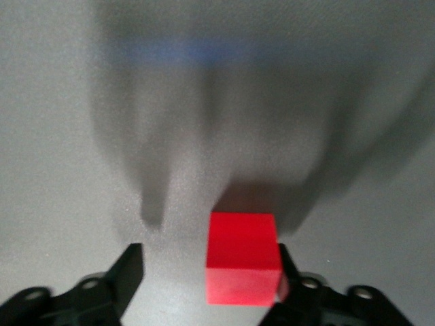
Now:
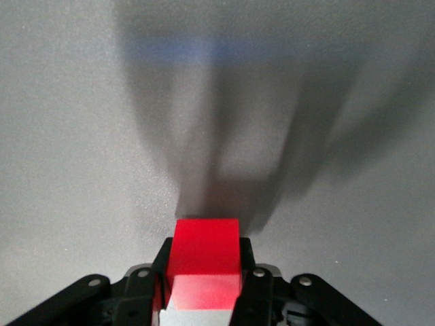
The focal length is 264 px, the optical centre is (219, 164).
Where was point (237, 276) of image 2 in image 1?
moved
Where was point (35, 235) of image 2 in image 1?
[14, 241]
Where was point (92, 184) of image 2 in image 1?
[69, 186]
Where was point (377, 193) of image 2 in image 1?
[367, 189]
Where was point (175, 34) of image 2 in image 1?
[146, 24]
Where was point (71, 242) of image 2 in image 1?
[52, 247]
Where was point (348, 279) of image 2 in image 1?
[341, 278]
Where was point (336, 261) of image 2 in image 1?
[328, 260]
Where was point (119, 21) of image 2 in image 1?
[84, 10]
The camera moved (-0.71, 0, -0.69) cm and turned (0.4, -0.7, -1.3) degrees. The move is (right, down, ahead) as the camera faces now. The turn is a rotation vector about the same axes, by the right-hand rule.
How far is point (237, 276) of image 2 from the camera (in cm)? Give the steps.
Match in image 1: it moved, so can't triangulate
Estimated depth ≈ 12.2 cm
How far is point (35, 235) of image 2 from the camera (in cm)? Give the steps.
Match in image 1: (14, 241)
Lens distortion: small
Corrected for the turn = (14, 241) rotated by (-0.4, 0.7, 1.3) degrees = (17, 238)
Disparity in x = 17 - 35 = -18 px
Pixels from centre = 17 - 219 = -202 px
Depth = (focal length * move right - pixels from centre * move ahead) / disparity = (264 * (-0.71) - (-202) * (-0.69)) / (-18) = (-187.44 - 139.38) / (-18) = -326.82 / (-18) = 18.2 cm
